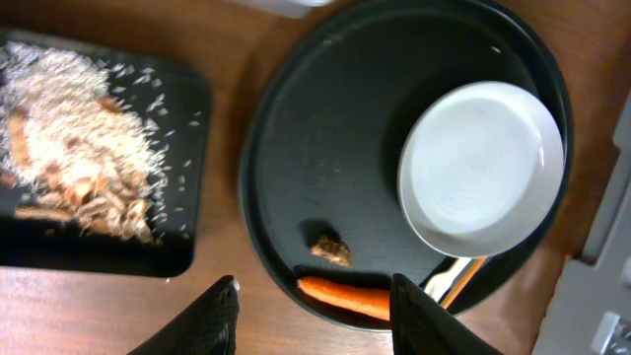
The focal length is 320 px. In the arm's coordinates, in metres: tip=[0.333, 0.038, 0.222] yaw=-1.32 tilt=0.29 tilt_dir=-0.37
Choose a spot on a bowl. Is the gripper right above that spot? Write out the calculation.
Bowl: pixel (480, 167)
Where the gripper would land: (275, 162)
Error right in the picture ≈ 0.226 m
Error up in the picture ≈ -0.010 m
Picture right, in the arm's axes = (cos(yaw), sin(yaw)) = (cos(-1.32), sin(-1.32)) = (0.248, -0.969)
Picture up, in the arm's axes = (-sin(yaw), cos(yaw)) = (0.969, 0.248)
Move = error right × picture right + error up × picture up = 0.226 × (0.248, -0.969) + (-0.010) × (0.969, 0.248) = (0.046, -0.221) m
New position = tip + move = (0.333, 0.038) + (0.046, -0.221) = (0.379, -0.183) m
Length of the move = √(0.046² + (-0.221)²) = 0.226 m
Lined up (within 0.02 m)? 0.226 ≥ 0.02, so no
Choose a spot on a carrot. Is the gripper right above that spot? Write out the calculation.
Carrot: pixel (367, 301)
Where the gripper would land: (275, 162)
Error right in the picture ≈ 0.094 m
Error up in the picture ≈ -0.151 m
Picture right, in the arm's axes = (cos(yaw), sin(yaw)) = (cos(-1.32), sin(-1.32)) = (0.248, -0.969)
Picture up, in the arm's axes = (-sin(yaw), cos(yaw)) = (0.969, 0.248)
Move = error right × picture right + error up × picture up = 0.094 × (0.248, -0.969) + (-0.151) × (0.969, 0.248) = (-0.123, -0.129) m
New position = tip + move = (0.333, 0.038) + (-0.123, -0.129) = (0.210, -0.091) m
Length of the move = √((-0.123)² + (-0.129)²) = 0.178 m
Lined up (within 0.02 m)? 0.178 ≥ 0.02, so no
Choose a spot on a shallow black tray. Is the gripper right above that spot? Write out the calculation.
Shallow black tray: pixel (397, 50)
Where the gripper would land: (275, 162)
Error right in the picture ≈ 0.118 m
Error up in the picture ≈ 0.107 m
Picture right, in the arm's axes = (cos(yaw), sin(yaw)) = (cos(-1.32), sin(-1.32)) = (0.248, -0.969)
Picture up, in the arm's axes = (-sin(yaw), cos(yaw)) = (0.969, 0.248)
Move = error right × picture right + error up × picture up = 0.118 × (0.248, -0.969) + 0.107 × (0.969, 0.248) = (0.133, -0.088) m
New position = tip + move = (0.333, 0.038) + (0.133, -0.088) = (0.466, -0.050) m
Length of the move = √(0.133² + (-0.088)²) = 0.159 m
Lined up (within 0.02 m)? 0.159 ≥ 0.02, so no
